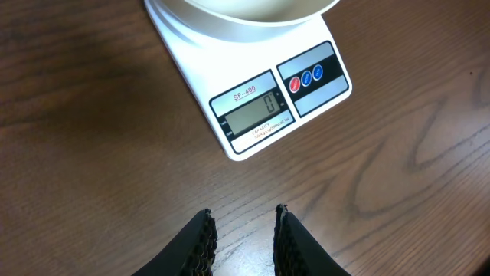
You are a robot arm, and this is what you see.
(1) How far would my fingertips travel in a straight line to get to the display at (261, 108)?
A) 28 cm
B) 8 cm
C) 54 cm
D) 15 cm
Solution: D
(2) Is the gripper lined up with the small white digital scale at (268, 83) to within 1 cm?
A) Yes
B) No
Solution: B
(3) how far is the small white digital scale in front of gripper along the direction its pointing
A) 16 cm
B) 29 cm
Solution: A
